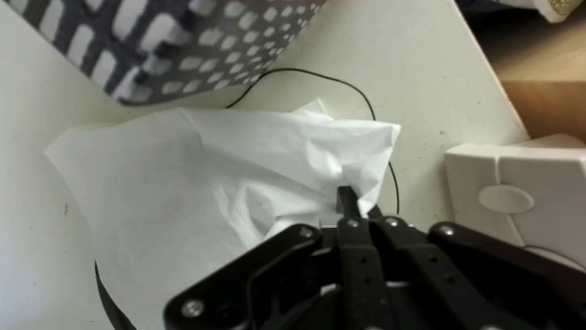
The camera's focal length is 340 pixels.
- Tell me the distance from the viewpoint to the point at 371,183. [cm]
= 15.4
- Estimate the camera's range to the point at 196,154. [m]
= 0.207
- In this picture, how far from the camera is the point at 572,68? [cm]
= 19.6
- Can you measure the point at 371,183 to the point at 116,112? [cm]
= 16.6
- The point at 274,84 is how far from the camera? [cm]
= 20.0
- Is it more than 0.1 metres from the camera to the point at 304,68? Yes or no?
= yes
